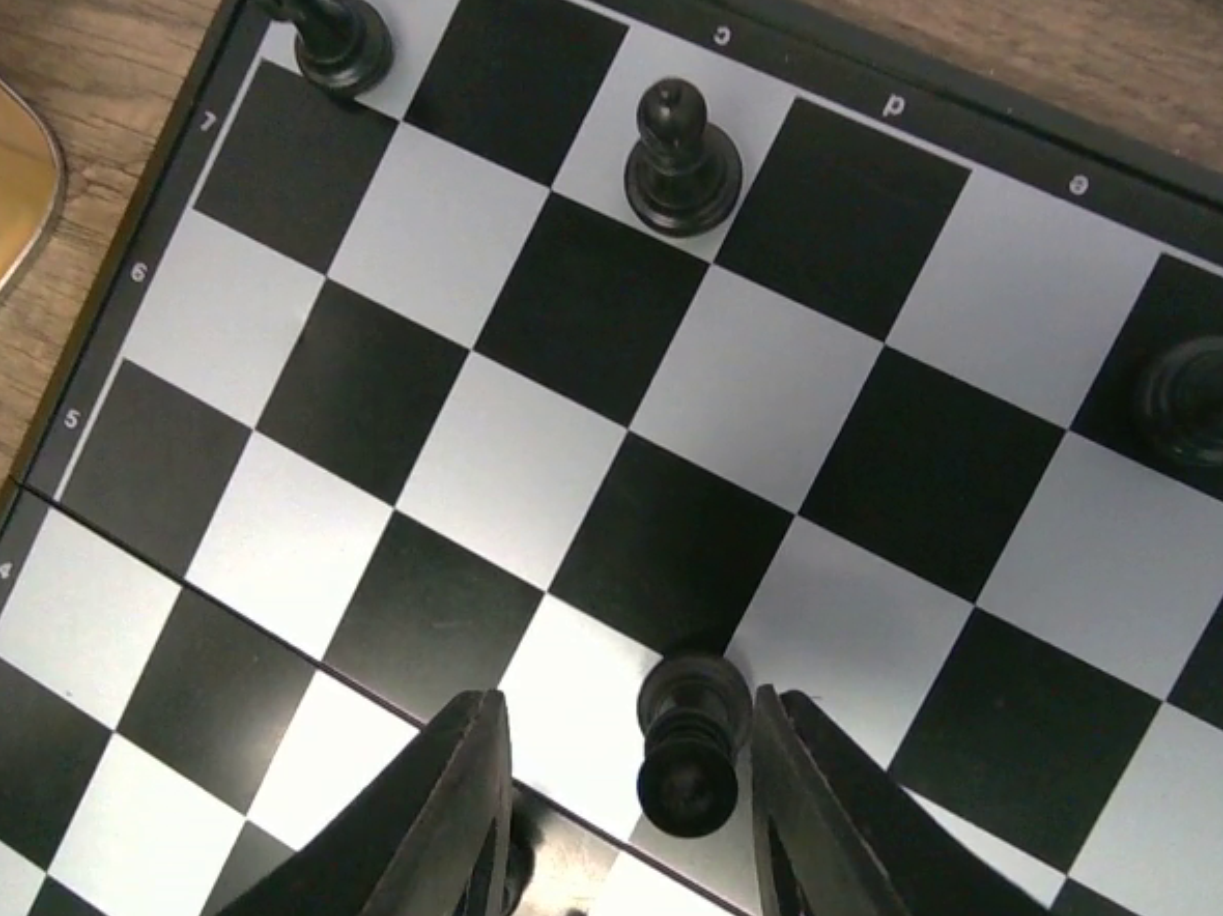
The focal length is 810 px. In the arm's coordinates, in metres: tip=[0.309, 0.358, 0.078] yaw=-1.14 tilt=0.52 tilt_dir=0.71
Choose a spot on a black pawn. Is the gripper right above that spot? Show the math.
Black pawn: at (695, 705)
Going straight down, the gripper lands at: (652, 696)
Offset right in the picture ≈ 0.006 m
Offset up in the picture ≈ -0.002 m
Picture right, in the arm's axes = (cos(yaw), sin(yaw)) = (cos(-1.14), sin(-1.14)) = (0.418, -0.909)
Picture up, in the arm's axes = (-sin(yaw), cos(yaw)) = (0.909, 0.418)
Move = offset right × picture right + offset up × picture up = 0.006 × (0.418, -0.909) + (-0.002) × (0.909, 0.418) = (0.001, -0.006) m
Target = tip + move = (0.309, 0.358) + (0.001, -0.006) = (0.310, 0.352) m
Length of the move = √(0.001² + (-0.006)²) = 0.006 m
Lined up (within 0.02 m)? 0.006 < 0.02, so yes
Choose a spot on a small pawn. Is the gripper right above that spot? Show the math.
Small pawn: at (1211, 394)
Going straight down, the gripper lands at: (652, 696)
Offset right in the picture ≈ 0.078 m
Offset up in the picture ≈ 0.043 m
Picture right, in the arm's axes = (cos(yaw), sin(yaw)) = (cos(-1.14), sin(-1.14)) = (0.418, -0.909)
Picture up, in the arm's axes = (-sin(yaw), cos(yaw)) = (0.909, 0.418)
Move = offset right × picture right + offset up × picture up = 0.078 × (0.418, -0.909) + 0.043 × (0.909, 0.418) = (0.072, -0.053) m
Target = tip + move = (0.309, 0.358) + (0.072, -0.053) = (0.381, 0.305) m
Length of the move = √(0.072² + (-0.053)²) = 0.089 m
Lined up (within 0.02 m)? 0.089 ≥ 0.02, so no
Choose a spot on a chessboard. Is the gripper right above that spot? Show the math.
Chessboard: at (405, 427)
Going straight down, the gripper lands at: (652, 696)
Offset right in the picture ≈ -0.047 m
Offset up in the picture ≈ 0.041 m
Picture right, in the arm's axes = (cos(yaw), sin(yaw)) = (cos(-1.14), sin(-1.14)) = (0.418, -0.909)
Picture up, in the arm's axes = (-sin(yaw), cos(yaw)) = (0.909, 0.418)
Move = offset right × picture right + offset up × picture up = -0.047 × (0.418, -0.909) + 0.041 × (0.909, 0.418) = (0.018, 0.060) m
Target = tip + move = (0.309, 0.358) + (0.018, 0.060) = (0.327, 0.418) m
Length of the move = √(0.018² + 0.060²) = 0.063 m
Lined up (within 0.02 m)? 0.063 ≥ 0.02, so no
